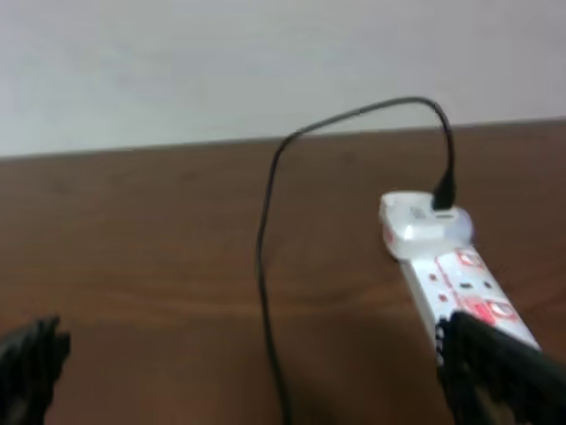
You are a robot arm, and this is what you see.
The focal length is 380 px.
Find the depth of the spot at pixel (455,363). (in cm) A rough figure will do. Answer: 9 centimetres
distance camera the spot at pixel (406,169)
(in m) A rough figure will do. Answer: 0.50 metres
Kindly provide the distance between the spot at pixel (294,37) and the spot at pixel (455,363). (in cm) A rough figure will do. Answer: 52 centimetres
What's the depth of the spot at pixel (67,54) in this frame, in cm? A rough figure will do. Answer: 52 centimetres
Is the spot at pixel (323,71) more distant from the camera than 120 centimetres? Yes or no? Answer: No
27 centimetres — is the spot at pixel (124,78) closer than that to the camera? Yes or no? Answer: No
